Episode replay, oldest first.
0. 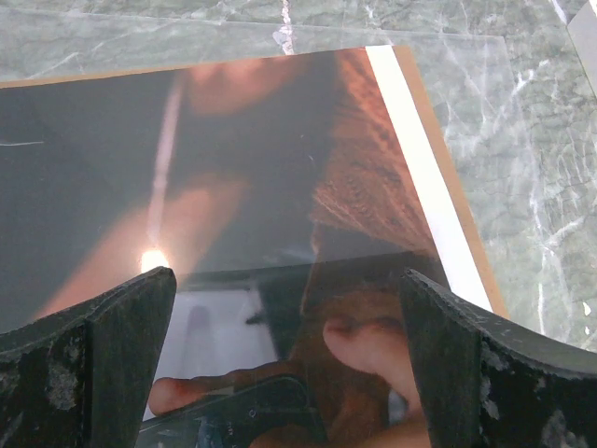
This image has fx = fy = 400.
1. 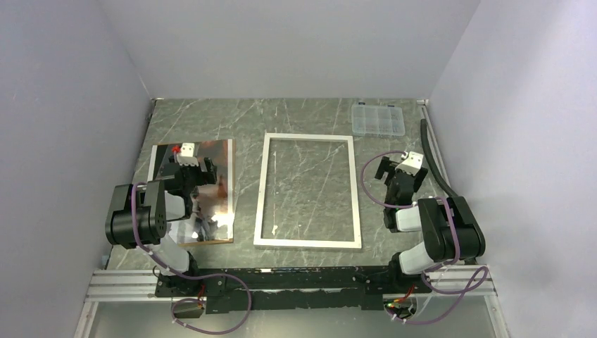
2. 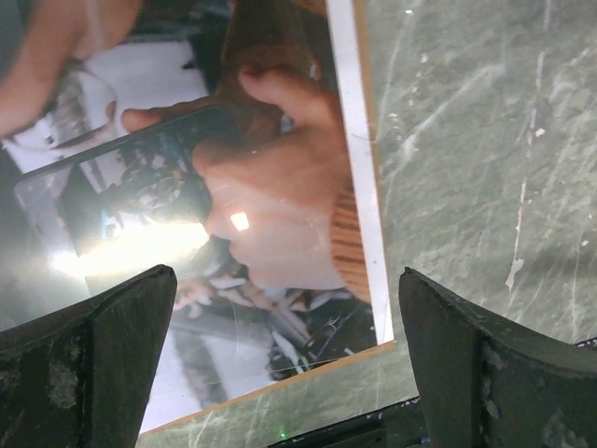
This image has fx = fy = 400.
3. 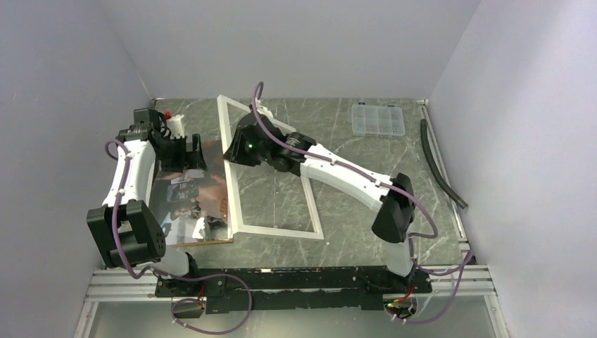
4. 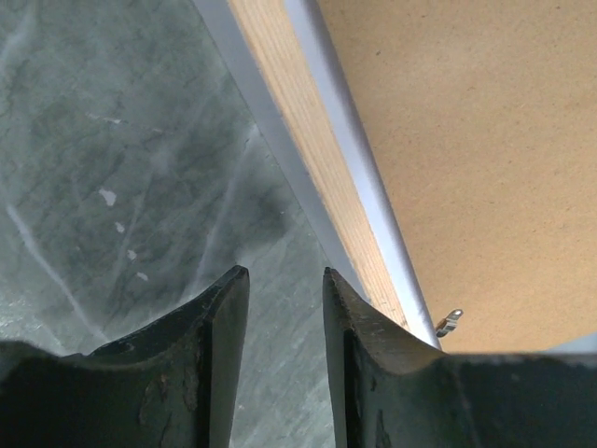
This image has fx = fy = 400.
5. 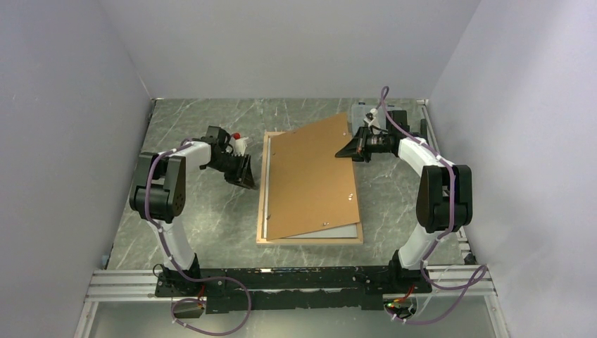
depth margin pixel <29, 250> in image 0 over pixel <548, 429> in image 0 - 12 cm.
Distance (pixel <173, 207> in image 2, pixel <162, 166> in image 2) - 3 cm.
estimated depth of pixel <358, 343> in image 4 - 8 cm.
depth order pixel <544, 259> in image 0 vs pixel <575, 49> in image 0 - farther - Pixel <575, 49> in image 0.
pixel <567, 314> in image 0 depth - 19 cm.
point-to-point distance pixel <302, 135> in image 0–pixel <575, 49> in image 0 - 19 cm.
